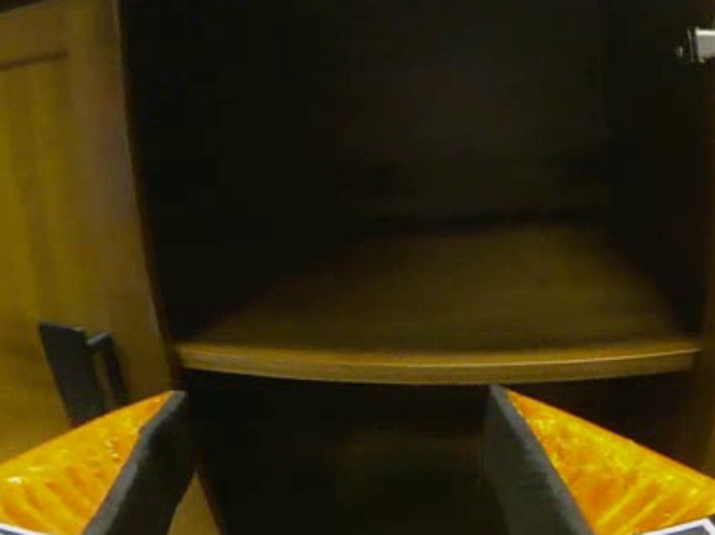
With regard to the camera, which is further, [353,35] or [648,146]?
[353,35]

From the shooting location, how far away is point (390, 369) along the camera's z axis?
28.8 cm

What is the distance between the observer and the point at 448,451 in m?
0.626

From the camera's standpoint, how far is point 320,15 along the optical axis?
1.722ft

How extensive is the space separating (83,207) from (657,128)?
1.101ft

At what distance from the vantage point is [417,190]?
57.9 centimetres

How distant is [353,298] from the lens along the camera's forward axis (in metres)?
0.380

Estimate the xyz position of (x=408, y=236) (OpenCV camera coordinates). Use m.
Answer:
(0.045, -0.030, 0.510)

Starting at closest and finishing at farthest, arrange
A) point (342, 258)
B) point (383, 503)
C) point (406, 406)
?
1. point (342, 258)
2. point (383, 503)
3. point (406, 406)

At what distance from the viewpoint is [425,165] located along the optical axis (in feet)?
1.864

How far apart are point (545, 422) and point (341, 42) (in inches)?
19.73

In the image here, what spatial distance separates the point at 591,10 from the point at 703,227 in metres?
0.342

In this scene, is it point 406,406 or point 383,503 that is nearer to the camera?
point 383,503

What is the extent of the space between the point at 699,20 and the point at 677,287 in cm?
16.6

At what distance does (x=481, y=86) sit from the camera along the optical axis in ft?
1.728

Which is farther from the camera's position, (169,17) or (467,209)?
(467,209)

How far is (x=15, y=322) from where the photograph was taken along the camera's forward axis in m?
0.332

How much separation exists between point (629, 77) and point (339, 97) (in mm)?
290

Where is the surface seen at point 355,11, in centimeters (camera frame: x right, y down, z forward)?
(-0.1, -28.2, 52.1)

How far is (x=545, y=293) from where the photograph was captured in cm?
35.3

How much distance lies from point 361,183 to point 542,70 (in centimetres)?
22.1

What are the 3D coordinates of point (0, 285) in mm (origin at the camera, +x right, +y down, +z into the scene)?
(-223, 24, 322)

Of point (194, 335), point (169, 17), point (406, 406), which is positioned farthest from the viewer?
point (406, 406)
